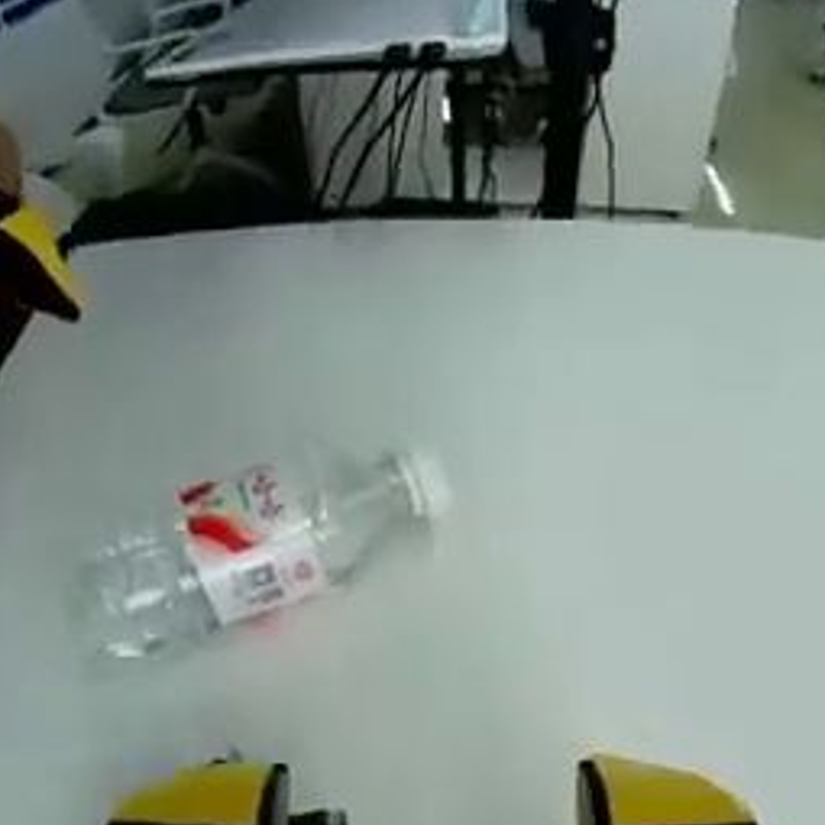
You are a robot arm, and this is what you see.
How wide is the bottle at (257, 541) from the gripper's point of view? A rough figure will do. 57 mm
